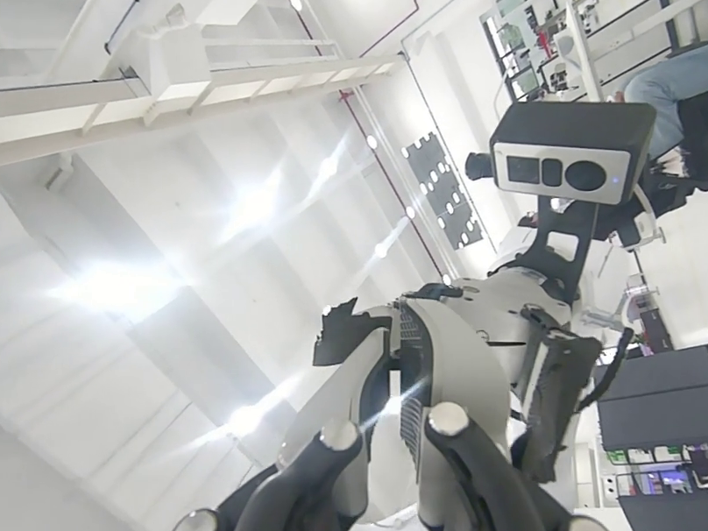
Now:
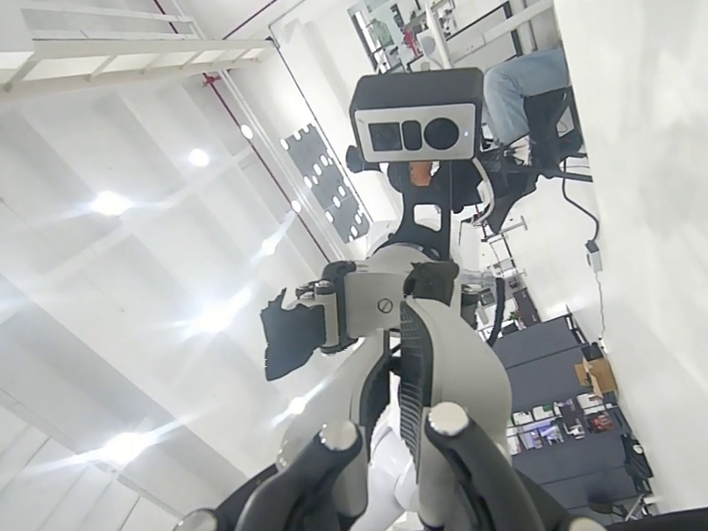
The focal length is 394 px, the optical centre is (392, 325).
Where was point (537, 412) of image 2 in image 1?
[660, 452]
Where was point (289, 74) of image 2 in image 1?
[416, 84]
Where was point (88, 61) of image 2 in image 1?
[249, 86]
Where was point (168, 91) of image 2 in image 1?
[309, 108]
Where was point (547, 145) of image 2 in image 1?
[705, 153]
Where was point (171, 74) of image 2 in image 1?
[312, 93]
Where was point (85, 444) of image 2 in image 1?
[216, 412]
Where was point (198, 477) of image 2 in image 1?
hidden
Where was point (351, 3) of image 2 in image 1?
[484, 9]
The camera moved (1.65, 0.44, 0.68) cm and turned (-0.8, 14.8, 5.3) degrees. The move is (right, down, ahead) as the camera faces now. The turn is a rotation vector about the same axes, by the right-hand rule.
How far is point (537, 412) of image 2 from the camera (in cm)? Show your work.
Same point in image 1: (660, 452)
Lens distortion: small
Corrected for the turn = (660, 452) rotated by (0.8, -14.8, -5.3) degrees = (539, 413)
Shift in x = 539 - 537 = 2 px, too small to triangulate
Estimated depth: about 463.1 cm
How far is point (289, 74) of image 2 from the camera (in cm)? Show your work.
Same point in image 1: (416, 84)
Lens distortion: small
Corrected for the turn = (416, 84) rotated by (0.8, -14.8, -5.3) degrees = (289, 74)
Shift in x = 289 - 289 = 0 px, too small to triangulate
Estimated depth: about 661.1 cm
